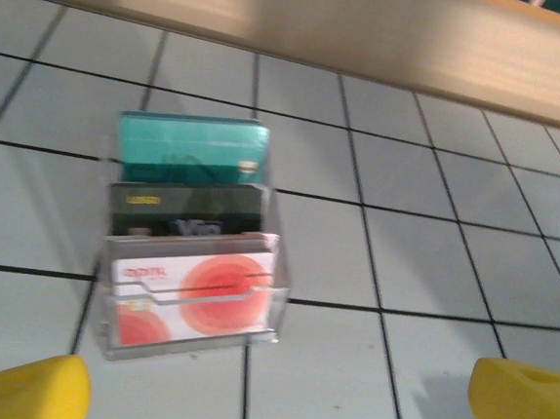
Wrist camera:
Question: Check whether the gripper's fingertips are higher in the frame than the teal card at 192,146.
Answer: no

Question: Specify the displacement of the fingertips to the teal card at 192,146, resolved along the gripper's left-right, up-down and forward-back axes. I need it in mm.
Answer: left: 52 millimetres, then up: 16 millimetres, then forward: 169 millimetres

